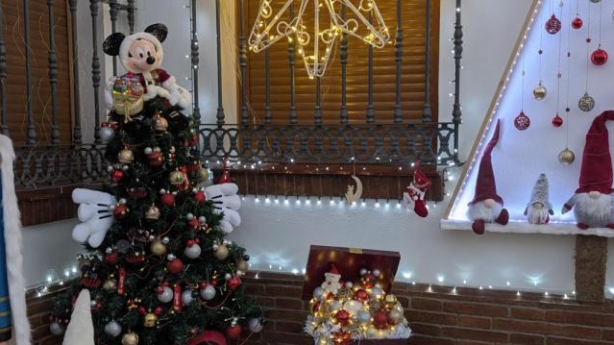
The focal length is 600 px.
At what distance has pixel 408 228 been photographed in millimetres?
3174

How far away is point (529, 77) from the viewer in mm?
2900

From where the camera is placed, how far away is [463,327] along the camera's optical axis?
3.06 meters

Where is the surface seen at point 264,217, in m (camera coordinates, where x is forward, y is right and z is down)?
(3.47, -0.24, 0.26)

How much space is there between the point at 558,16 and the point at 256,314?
2.09 m

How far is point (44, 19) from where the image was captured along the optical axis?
3.60 meters

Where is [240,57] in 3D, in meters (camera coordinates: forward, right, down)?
(3.52, -0.38, -0.67)

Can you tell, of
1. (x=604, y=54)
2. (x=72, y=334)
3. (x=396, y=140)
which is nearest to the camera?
(x=72, y=334)

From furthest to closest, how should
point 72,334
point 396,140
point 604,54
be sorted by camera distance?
point 396,140 > point 604,54 > point 72,334

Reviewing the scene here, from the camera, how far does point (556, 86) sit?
9.37 ft

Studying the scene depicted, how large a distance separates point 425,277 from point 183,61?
1923 mm

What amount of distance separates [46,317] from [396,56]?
2.27 m

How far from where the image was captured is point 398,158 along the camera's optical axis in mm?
3176

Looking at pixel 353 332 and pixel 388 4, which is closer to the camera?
pixel 353 332

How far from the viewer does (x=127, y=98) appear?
278cm

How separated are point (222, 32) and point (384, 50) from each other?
0.98 metres

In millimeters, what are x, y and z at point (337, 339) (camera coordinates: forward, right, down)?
(2750, 143, 774)

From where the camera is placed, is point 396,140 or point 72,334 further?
point 396,140

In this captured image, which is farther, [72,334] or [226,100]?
[226,100]

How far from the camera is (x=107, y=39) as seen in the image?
2936 mm

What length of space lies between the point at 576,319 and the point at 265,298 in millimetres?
1665

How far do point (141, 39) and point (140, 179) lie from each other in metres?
0.65

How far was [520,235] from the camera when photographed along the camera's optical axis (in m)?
2.96
